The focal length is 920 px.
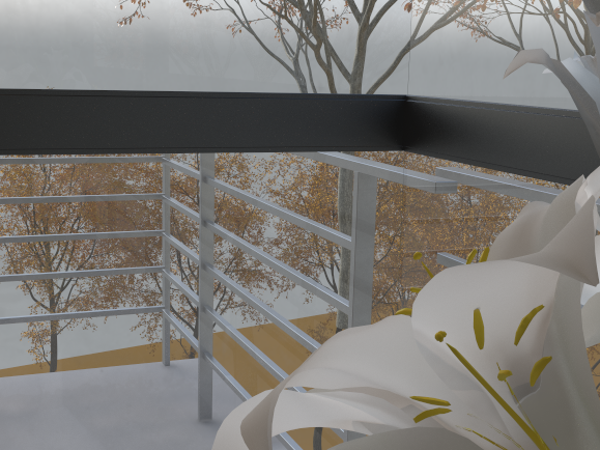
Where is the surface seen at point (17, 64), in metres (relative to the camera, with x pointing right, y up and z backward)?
(-1.11, 0.63, -3.61)

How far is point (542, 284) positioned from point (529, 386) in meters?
0.04

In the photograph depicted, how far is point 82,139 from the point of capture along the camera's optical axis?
4.42ft

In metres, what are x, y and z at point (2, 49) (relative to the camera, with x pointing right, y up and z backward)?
(-1.16, 0.69, -3.61)

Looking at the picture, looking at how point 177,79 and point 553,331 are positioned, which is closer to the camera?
point 553,331

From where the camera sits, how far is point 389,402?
0.34 metres

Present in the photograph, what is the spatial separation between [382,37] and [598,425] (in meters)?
4.05

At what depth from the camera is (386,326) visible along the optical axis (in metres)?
0.32

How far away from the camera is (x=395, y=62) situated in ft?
77.5

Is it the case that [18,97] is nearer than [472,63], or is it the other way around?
[18,97]

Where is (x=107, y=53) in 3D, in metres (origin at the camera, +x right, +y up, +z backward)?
(-0.80, 0.71, -3.81)

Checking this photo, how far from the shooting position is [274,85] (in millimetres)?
4139

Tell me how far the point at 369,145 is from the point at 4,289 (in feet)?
8.19

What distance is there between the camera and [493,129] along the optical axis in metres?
1.30

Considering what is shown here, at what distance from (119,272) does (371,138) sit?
5920 millimetres

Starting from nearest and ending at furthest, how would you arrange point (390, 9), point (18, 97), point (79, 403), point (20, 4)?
point (18, 97) < point (20, 4) < point (390, 9) < point (79, 403)

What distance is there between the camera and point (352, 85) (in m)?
22.5

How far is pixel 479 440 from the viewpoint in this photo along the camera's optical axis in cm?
33

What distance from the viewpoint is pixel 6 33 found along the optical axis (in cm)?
357

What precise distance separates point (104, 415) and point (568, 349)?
264 inches

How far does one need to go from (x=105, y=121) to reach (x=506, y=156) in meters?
0.58

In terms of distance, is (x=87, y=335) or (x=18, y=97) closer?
(x=18, y=97)

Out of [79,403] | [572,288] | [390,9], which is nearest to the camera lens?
[572,288]
